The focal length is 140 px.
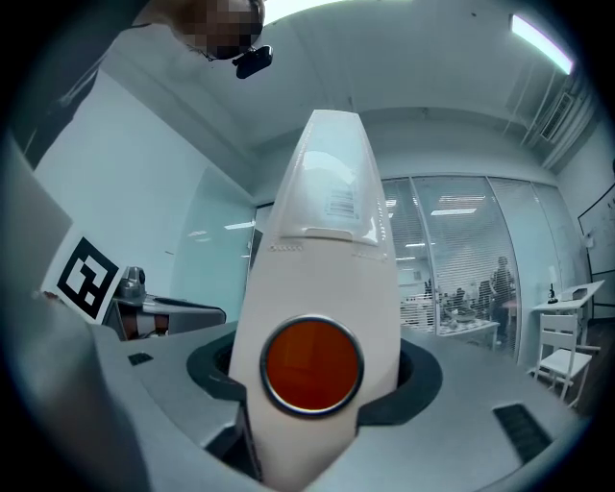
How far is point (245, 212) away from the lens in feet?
5.933

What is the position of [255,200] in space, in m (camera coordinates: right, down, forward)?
(-0.811, -0.684, 2.034)

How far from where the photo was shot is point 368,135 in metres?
1.703

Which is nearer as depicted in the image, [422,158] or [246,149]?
[422,158]

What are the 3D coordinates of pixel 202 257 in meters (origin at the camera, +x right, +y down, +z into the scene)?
(-1.032, 0.104, 1.210)

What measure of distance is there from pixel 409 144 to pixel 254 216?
233.3cm

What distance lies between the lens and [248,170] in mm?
2200

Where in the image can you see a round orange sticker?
(312, 364)

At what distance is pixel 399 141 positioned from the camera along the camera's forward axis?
4.923ft

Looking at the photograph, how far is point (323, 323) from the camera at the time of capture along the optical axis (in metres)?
0.054

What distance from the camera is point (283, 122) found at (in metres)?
1.710

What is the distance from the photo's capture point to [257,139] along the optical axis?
1956 millimetres

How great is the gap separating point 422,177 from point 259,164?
244.6 centimetres

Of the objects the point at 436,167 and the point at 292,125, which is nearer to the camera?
the point at 436,167

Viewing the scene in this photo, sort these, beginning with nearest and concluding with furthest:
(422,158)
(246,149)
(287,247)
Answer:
(287,247) → (422,158) → (246,149)

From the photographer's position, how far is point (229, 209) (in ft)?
5.108

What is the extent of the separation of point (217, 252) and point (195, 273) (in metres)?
0.329

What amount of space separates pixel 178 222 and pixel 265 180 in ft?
4.740
